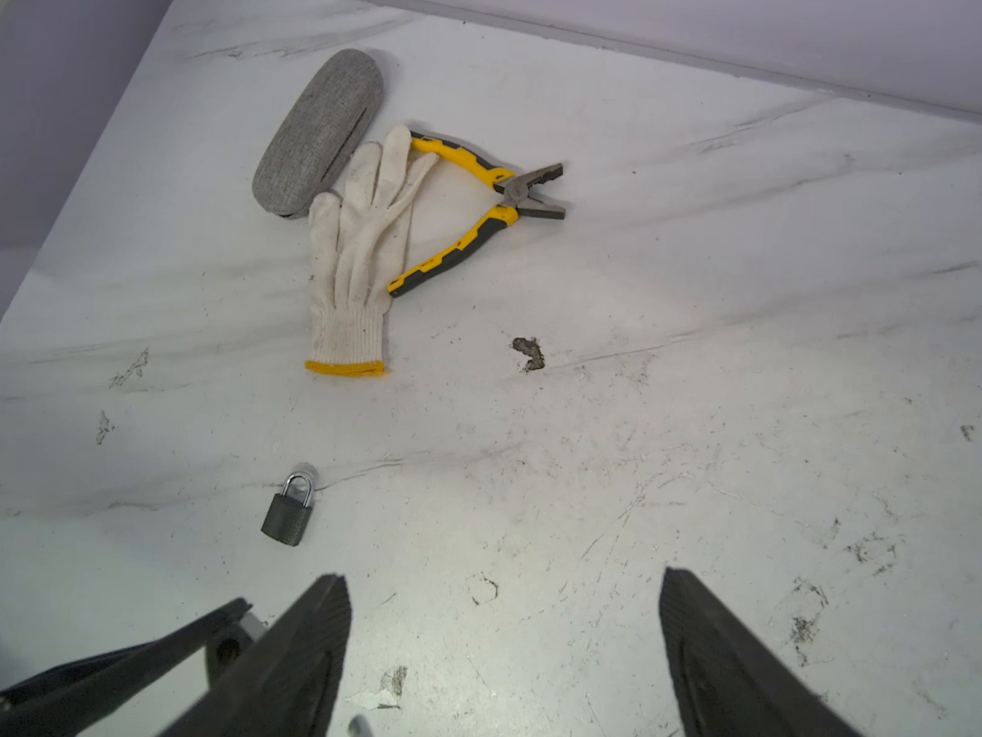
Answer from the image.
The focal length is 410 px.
[request] Would rotating the camera to the right push the padlock further from the centre of view?
[reply] Yes.
[request] Would tapping the padlock from the right move it closer to the middle of the image?
[reply] No.
[request] Relative to the white glove, is a leftward gripper move in the camera view a move toward or away from it?
[reply] Toward.
[request] If pixel rows were numbered from the bottom of the photo upward, which of the padlock or the white glove would sit on a lower-numbered row?
[reply] The padlock.
